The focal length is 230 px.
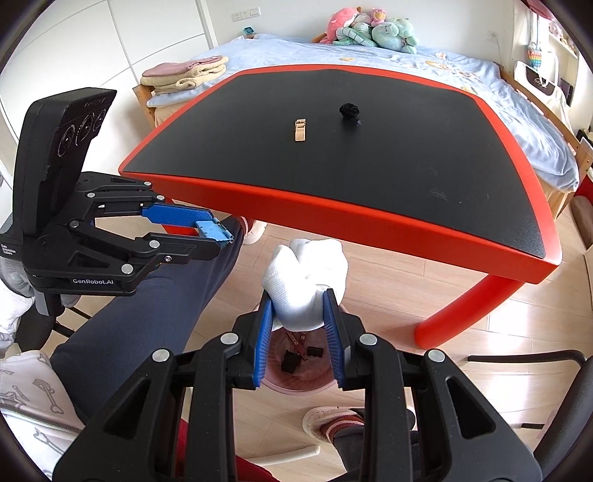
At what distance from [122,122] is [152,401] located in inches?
65.86

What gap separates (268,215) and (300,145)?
0.311 ft

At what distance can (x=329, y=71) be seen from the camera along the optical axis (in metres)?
0.446

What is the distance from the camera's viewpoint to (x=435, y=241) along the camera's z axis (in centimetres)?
17.9

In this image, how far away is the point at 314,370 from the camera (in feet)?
1.615

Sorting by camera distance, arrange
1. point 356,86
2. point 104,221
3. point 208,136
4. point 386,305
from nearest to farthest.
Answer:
point 208,136 → point 356,86 → point 386,305 → point 104,221

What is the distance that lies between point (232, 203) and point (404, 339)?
55.8cm

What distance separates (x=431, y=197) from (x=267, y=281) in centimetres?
17.4

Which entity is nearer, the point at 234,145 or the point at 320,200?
the point at 320,200

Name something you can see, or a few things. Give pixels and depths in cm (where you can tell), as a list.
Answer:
- crumpled white wad (306, 274): 12.5 cm
- bed (371, 56): 78.5 cm
- basket (297, 388)
- scrap (213, 230): 16.8 cm

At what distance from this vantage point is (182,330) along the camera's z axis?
0.312 metres

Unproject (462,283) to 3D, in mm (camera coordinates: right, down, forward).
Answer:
(537, 139, 587)

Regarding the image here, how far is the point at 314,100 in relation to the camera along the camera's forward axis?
0.336m

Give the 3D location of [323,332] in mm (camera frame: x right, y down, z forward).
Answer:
(70, 236, 549)

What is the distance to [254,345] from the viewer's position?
7.5 centimetres

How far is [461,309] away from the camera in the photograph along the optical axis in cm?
32.8

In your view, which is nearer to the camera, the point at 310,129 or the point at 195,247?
the point at 195,247

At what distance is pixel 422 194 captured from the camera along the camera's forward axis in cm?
19.3
